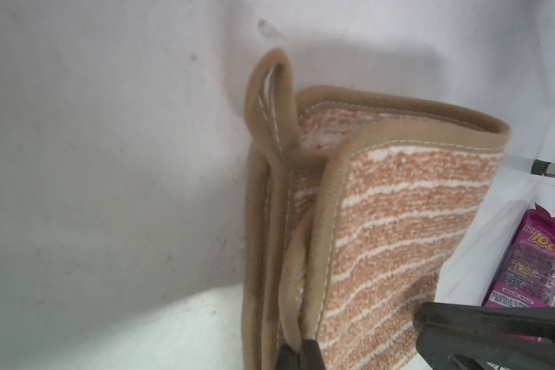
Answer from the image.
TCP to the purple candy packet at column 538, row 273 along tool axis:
0.179 meters
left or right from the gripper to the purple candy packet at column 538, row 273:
right
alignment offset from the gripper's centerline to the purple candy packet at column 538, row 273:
right by 0.288 meters and down by 0.132 meters
